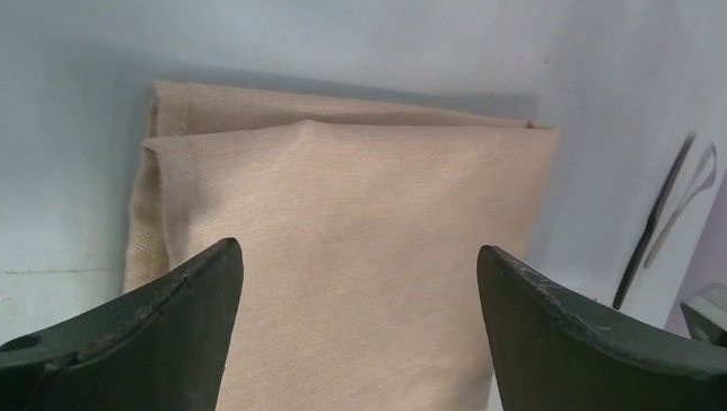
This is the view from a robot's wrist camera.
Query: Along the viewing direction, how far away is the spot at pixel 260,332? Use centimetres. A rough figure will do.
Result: 21
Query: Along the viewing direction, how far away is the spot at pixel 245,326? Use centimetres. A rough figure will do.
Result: 21
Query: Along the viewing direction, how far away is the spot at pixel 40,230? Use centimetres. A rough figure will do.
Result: 14
